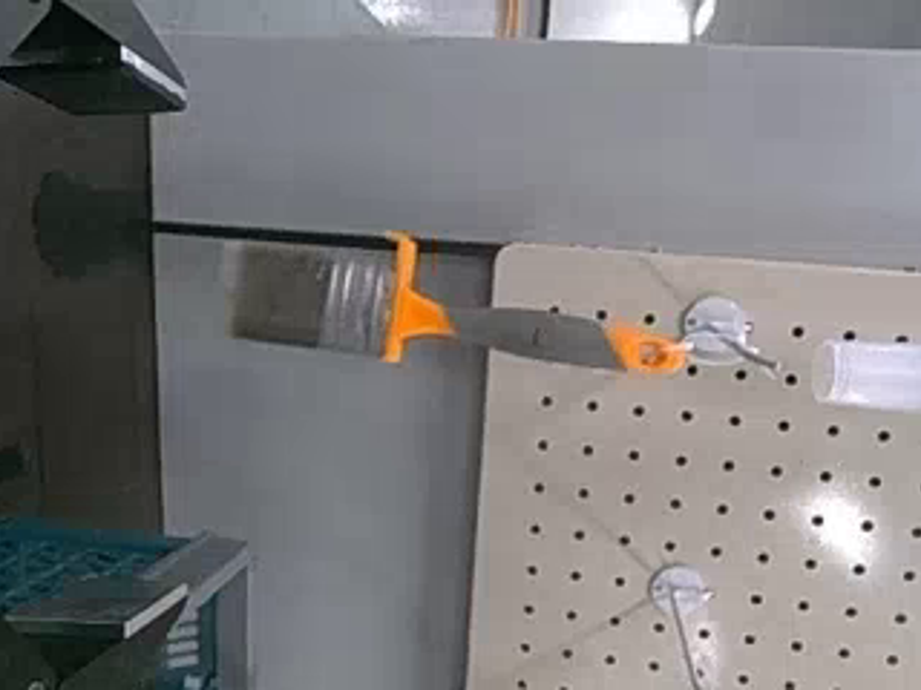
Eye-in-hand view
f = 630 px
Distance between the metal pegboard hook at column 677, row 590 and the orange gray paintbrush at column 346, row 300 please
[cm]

27.7cm or so.

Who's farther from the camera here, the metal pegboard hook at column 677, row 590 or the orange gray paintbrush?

It would be the metal pegboard hook.

